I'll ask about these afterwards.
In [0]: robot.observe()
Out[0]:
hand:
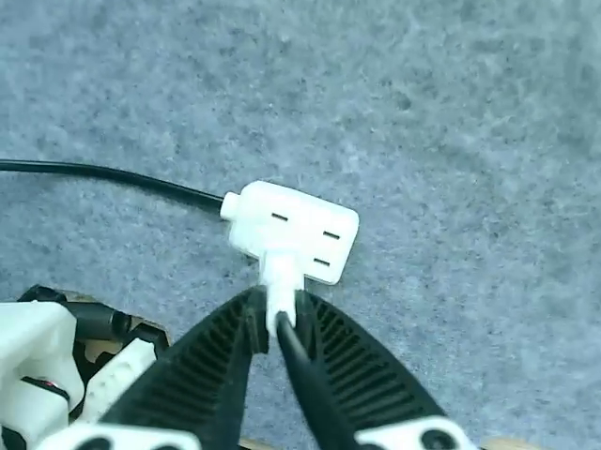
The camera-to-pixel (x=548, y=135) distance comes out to 16 centimeters.
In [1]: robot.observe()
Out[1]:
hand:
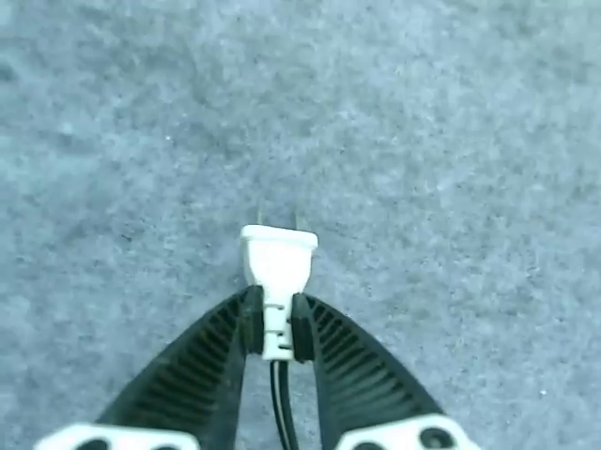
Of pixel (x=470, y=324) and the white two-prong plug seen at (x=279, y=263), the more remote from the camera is pixel (x=470, y=324).
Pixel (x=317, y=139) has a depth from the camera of 15 centimeters.
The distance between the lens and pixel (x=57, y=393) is 14 centimeters.
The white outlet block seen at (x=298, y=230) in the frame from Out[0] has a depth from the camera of 17 centimeters.
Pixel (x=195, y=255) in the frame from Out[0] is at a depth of 19 centimeters.
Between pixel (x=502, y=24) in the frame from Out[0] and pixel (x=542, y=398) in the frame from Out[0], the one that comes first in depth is pixel (x=502, y=24) in the frame from Out[0].
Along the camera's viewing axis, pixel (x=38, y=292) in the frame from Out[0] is 21 centimeters out.
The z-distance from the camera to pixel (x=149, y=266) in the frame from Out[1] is 14 centimeters.
